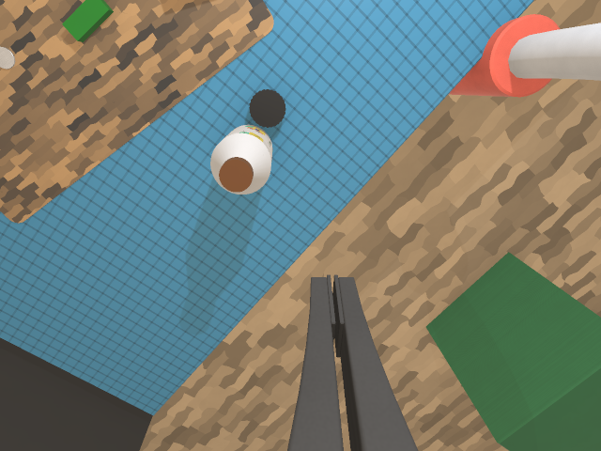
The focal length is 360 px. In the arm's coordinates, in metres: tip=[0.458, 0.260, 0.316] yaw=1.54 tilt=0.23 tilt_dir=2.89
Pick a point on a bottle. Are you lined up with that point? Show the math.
Bottle: at (243, 156)
Going straight down, the gripper lands at: (290, 134)
Gap right in the image ≈ -0.048 m
Gap up in the image ≈ -0.003 m
Image right, in the arm's axes = (cos(yaw), sin(yaw)) = (cos(1.54), sin(1.54)) = (0.031, 1.000)
Image up, in the arm's axes = (-sin(yaw), cos(yaw)) = (-1.000, 0.031)
Move = gap right × image right + gap up × image up = -0.048 × (0.031, 1.000) + (-0.003) × (-1.000, 0.031) = (0.002, -0.048) m
Goal = tip + move = (0.458, 0.260) + (0.002, -0.048) = (0.460, 0.212) m
Length of the move = √(0.002² + (-0.048)²) = 0.048 m
Lined up (within 0.02 m)? 0.048 ≥ 0.02, so no
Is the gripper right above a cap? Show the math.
Cap: at (267, 108)
Going straight down, the gripper lands at: (290, 134)
Gap right in the image ≈ -0.028 m
Gap up in the image ≈ 0.033 m
Image right, in the arm's axes = (cos(yaw), sin(yaw)) = (cos(1.54), sin(1.54)) = (0.031, 1.000)
Image up, in the arm's axes = (-sin(yaw), cos(yaw)) = (-1.000, 0.031)
Move = gap right × image right + gap up × image up = -0.028 × (0.031, 1.000) + 0.033 × (-1.000, 0.031) = (-0.034, -0.027) m
Goal = tip + move = (0.458, 0.260) + (-0.034, -0.027) = (0.424, 0.233) m
Length of the move = √((-0.034)² + (-0.027)²) = 0.043 m
Lined up (within 0.02 m)? 0.043 ≥ 0.02, so no
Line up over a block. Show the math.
Block: at (87, 19)
Going straight down, the gripper lands at: (290, 134)
Gap right in the image ≈ -0.222 m
Gap up in the image ≈ 0.126 m
Image right, in the arm's axes = (cos(yaw), sin(yaw)) = (cos(1.54), sin(1.54)) = (0.031, 1.000)
Image up, in the arm's axes = (-sin(yaw), cos(yaw)) = (-1.000, 0.031)
Move = gap right × image right + gap up × image up = -0.222 × (0.031, 1.000) + 0.126 × (-1.000, 0.031) = (-0.133, -0.218) m
Goal = tip + move = (0.458, 0.260) + (-0.133, -0.218) = (0.325, 0.042) m
Length of the move = √((-0.133)² + (-0.218)²) = 0.255 m
Already lined up (within 0.02 m)? 0.255 ≥ 0.02, so no
